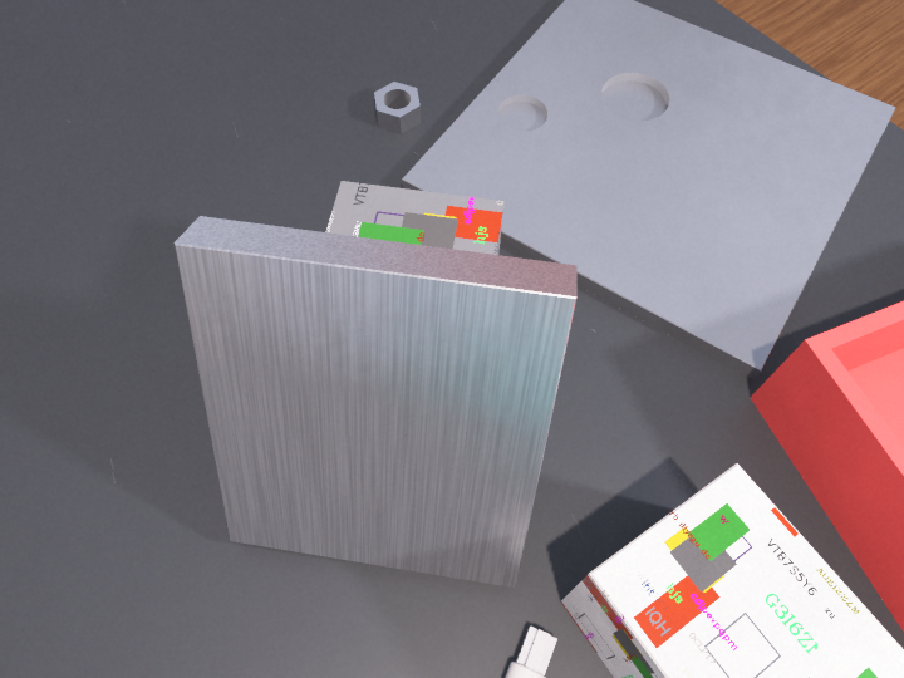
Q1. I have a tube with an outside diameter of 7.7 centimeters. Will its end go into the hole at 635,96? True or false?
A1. False

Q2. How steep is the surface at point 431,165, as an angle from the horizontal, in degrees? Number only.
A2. 0

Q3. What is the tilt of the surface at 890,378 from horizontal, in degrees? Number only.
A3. 0

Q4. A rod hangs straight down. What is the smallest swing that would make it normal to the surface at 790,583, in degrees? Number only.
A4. 0

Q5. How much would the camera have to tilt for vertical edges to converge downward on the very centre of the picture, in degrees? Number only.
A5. 28

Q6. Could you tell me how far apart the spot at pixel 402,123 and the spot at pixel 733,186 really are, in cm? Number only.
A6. 19.1

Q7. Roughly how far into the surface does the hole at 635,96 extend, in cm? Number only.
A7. 0.6

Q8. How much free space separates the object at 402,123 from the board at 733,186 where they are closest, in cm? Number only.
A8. 2.1

